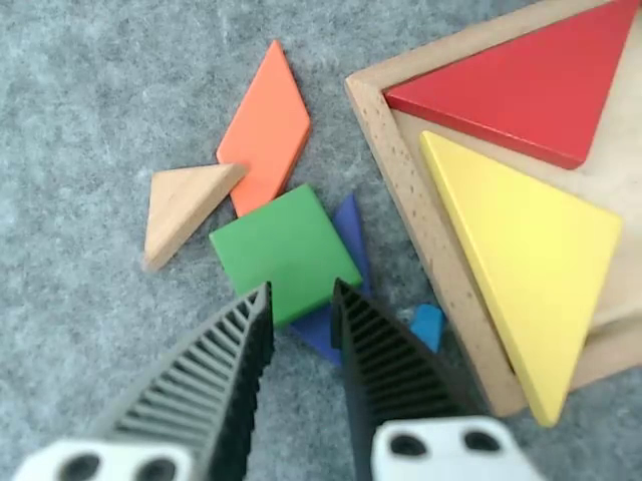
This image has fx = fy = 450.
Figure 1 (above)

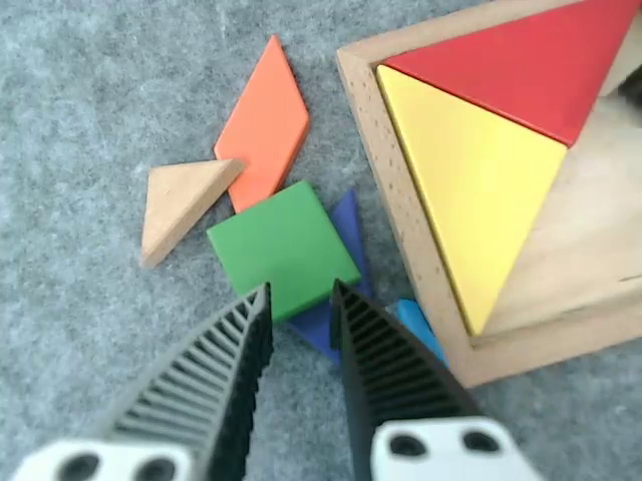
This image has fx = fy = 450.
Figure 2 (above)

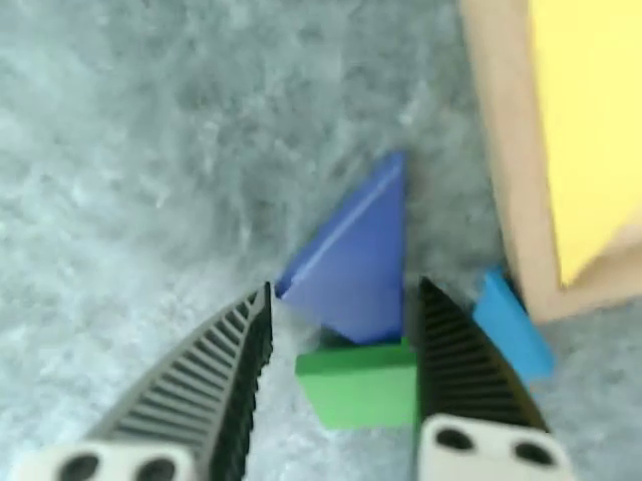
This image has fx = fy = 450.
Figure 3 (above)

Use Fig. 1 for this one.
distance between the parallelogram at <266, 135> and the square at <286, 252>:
45 millimeters
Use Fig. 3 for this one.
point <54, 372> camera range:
140 millimeters
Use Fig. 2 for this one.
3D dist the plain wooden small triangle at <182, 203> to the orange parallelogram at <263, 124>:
39 millimeters
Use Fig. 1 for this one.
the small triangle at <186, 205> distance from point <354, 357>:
81 millimeters
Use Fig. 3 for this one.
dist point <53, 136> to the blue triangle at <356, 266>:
78 millimeters
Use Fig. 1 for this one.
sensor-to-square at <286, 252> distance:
137 millimeters
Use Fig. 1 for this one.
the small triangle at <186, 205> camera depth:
153 millimeters
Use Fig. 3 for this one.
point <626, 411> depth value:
166 millimeters
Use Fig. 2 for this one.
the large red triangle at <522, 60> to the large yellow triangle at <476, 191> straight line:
50 millimeters
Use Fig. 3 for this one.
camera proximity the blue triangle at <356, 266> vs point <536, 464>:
Point <536, 464>
